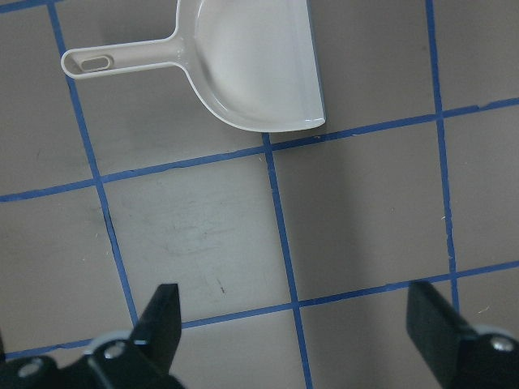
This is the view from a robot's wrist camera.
need width of the dustpan handle at column 87, row 62 Answer: Roughly 30 millimeters.
How long is the dustpan handle at column 87, row 62 in reality? Answer: Roughly 131 millimeters.
